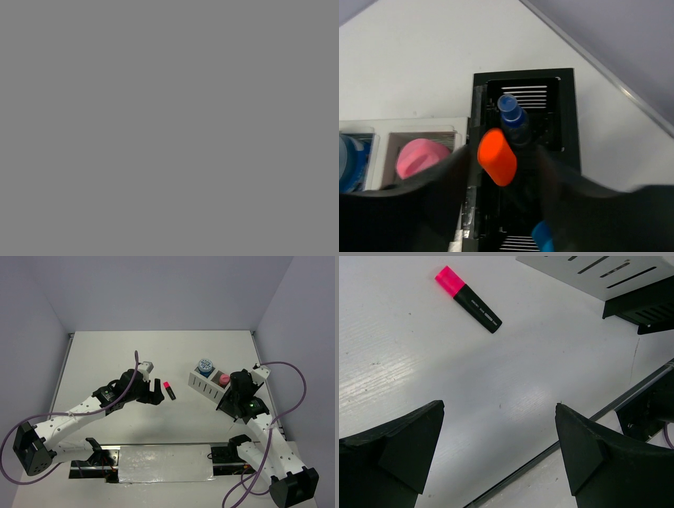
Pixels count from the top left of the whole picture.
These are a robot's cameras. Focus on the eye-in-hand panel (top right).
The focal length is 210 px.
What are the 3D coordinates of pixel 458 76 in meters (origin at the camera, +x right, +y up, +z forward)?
(-0.087, 0.090, 0.380)

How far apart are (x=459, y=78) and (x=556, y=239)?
0.345 m

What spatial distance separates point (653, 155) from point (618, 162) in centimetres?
5.0

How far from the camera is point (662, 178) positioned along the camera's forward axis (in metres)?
0.286

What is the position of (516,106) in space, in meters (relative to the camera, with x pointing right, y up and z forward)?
(0.009, 0.018, 0.186)

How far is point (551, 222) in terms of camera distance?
82 mm

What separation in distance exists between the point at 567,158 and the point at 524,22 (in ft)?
1.002

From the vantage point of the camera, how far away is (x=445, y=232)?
9.1 centimetres

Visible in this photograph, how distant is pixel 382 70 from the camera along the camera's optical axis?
41.0 centimetres

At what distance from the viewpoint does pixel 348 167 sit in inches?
7.93

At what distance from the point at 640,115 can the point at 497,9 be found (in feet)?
1.071

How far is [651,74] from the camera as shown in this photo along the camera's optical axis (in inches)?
12.50

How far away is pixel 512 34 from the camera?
388 millimetres

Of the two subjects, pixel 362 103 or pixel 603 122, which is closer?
pixel 603 122

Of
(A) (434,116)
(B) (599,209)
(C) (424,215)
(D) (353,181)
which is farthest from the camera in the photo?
(A) (434,116)

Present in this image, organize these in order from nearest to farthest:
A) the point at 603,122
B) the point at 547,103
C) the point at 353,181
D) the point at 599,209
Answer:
the point at 599,209
the point at 353,181
the point at 547,103
the point at 603,122

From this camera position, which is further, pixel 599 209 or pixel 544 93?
pixel 544 93

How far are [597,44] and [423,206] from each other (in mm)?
400

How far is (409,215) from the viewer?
6.0 centimetres

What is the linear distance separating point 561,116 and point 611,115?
0.165 meters

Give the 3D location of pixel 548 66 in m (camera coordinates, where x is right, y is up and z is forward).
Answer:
(0.072, 0.103, 0.359)

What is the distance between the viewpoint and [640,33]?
288 millimetres

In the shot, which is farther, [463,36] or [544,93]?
[463,36]
